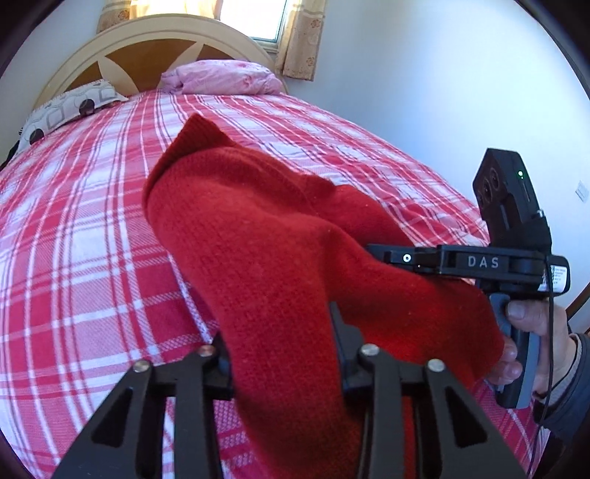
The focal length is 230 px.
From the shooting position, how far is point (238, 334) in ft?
0.244

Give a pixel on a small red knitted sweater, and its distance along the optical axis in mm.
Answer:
(258, 236), 92 mm

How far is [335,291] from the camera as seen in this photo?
0.122 meters

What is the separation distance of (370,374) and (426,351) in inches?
2.93

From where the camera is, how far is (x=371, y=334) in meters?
0.120

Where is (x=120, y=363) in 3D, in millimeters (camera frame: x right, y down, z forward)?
(-110, 74, 103)

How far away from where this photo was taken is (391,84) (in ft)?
3.873

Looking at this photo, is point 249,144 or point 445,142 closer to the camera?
point 249,144

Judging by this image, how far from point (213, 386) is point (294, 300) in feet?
0.142

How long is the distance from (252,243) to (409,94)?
5.596 feet

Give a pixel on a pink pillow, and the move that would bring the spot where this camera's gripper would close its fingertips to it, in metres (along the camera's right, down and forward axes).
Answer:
[221, 76], offset (-0.298, -0.823, 0.623)

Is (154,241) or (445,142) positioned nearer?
(154,241)

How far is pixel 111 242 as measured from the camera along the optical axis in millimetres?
165

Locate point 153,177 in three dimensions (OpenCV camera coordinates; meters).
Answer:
(-0.088, -0.049, 0.123)

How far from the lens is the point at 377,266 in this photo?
5.46 inches

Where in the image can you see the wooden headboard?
(148,48)

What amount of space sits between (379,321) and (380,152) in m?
0.533

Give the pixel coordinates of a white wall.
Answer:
(443,74)

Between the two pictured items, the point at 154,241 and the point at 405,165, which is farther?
the point at 405,165

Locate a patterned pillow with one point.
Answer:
(70, 107)

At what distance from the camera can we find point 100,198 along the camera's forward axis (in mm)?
201

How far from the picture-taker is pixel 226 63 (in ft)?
2.680
